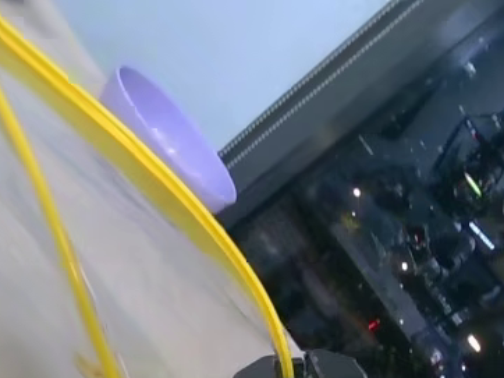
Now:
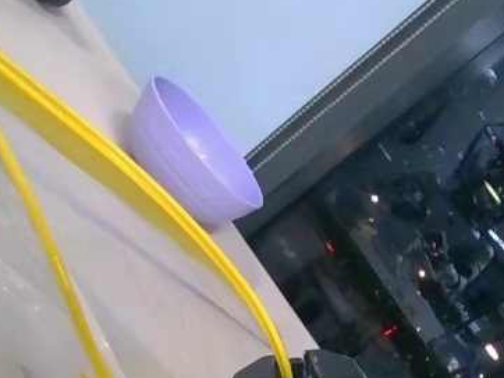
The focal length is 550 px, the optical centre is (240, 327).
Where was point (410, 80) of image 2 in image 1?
[386, 71]
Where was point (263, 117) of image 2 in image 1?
[240, 110]
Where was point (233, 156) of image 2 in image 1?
[205, 151]
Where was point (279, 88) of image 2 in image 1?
[255, 80]
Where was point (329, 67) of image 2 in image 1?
[305, 59]
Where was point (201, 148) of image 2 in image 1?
[173, 142]
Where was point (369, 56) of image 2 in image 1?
[345, 47]
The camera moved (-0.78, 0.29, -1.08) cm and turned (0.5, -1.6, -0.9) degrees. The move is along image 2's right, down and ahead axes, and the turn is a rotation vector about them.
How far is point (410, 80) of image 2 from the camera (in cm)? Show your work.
Match in image 1: (386, 71)
Lens distortion: small
Corrected for the turn = (386, 71) rotated by (-0.5, 1.6, 0.9) degrees = (406, 77)
Shift in x = 406 − 410 = -4 px, too small to triangulate
Estimated depth ≈ 64.0 cm
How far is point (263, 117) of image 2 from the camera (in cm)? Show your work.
Match in image 1: (240, 110)
Lens distortion: small
Corrected for the turn = (240, 110) rotated by (-0.5, 1.6, 0.9) degrees = (259, 116)
Shift in x = 259 − 263 = -4 px, too small to triangulate
Estimated depth ≈ 73.4 cm
